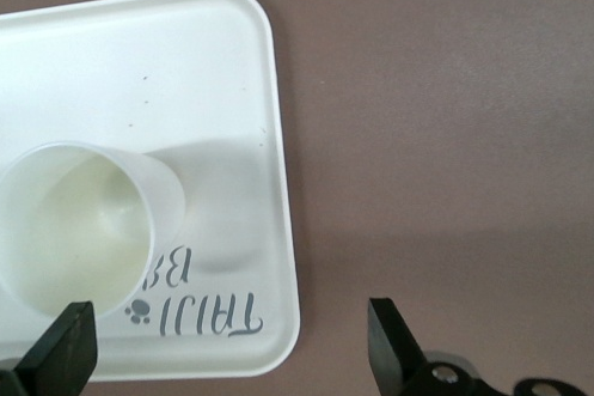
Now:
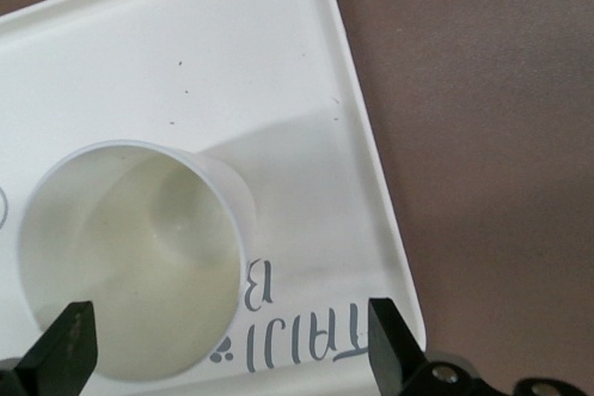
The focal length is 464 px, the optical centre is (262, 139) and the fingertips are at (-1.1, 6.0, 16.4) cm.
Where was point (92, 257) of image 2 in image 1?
[47, 224]
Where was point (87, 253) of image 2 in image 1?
[43, 220]
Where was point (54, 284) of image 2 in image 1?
[13, 241]
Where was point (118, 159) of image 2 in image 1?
[78, 151]
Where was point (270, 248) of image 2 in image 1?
[192, 239]
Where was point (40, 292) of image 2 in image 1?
[0, 244]
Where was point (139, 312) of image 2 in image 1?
[75, 271]
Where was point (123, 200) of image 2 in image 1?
[80, 182]
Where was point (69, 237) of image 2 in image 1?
[31, 206]
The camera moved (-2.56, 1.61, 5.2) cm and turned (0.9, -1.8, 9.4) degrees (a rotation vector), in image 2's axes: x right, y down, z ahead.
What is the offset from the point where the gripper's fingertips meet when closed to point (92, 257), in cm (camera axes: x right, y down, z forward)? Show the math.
In image 1: (47, 224)
Lens distortion: small, but the shift is too small to rely on once the turn is undone
Depth ≈ 18.0 cm
Right of the camera = (x − centre x) × depth / focal length = (92 − 262) × 18.0 / 464 = -6.6 cm
Down from the camera = (y − centre y) × depth / focal length = (257 − 139) × 18.0 / 464 = 4.6 cm
From the fingertips = (right, down, depth) − fingertips = (-6.6, 4.6, 18.0) − (-1.1, 6.0, 16.4) = (-5.5, -1.4, 1.6) cm
If I closed now, would that point be between the fingertips? no
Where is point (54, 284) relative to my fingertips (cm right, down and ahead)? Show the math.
In image 1: (13, 241)
Lens distortion: small
With the camera's turn undone = (13, 241) rotated by (-0.9, 1.8, -9.4) degrees = (51, 285)
Disparity in x = 51 − 54 = -3 px, too small to triangulate
Depth ≈ 16.1 cm
Right of the camera = (x − centre x) × depth / focal length = (54 − 262) × 16.1 / 464 = -7.2 cm
Down from the camera = (y − centre y) × depth / focal length = (284 − 139) × 16.1 / 464 = 5.0 cm
From the fingertips = (right, down, depth) − fingertips = (-7.2, 5.0, 16.1) − (-1.1, 6.0, 16.4) = (-6.1, -1.0, -0.3) cm
If I closed now, would that point be between the fingertips? no
